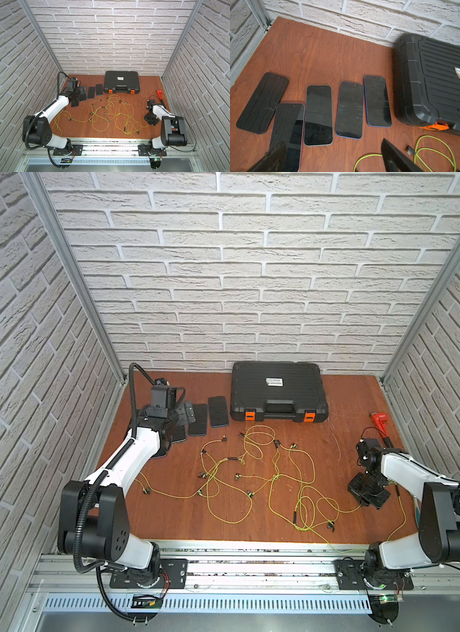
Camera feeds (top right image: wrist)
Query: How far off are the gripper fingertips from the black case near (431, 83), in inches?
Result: 12.2
